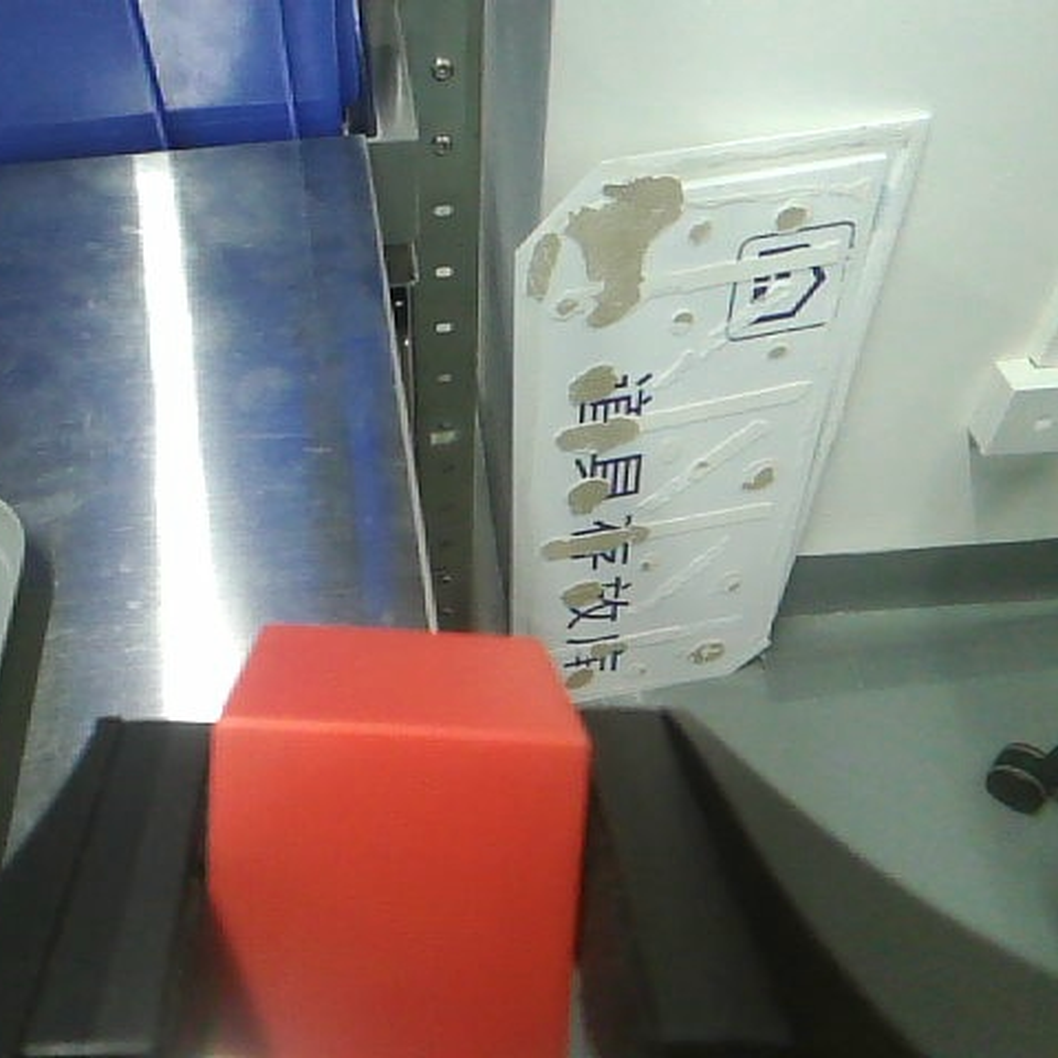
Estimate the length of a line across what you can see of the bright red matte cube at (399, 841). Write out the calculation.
Actual span ≈ 3.3 cm
Edges: (208, 841), (583, 841)
Span in pixels = 583 - 208 = 375 px
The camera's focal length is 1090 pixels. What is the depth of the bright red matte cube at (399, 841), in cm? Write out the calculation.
Distance = focal length × actual span / span in pixels = 1090 × 3.3 / 375 = 9.6 cm
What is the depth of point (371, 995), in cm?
10.0
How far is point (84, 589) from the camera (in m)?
0.357
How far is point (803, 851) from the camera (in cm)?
8.4
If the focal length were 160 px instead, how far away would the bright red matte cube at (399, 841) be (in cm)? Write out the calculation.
Distance = focal length × actual span / span in pixels = 160 × 3.3 / 375 = 1.4 cm
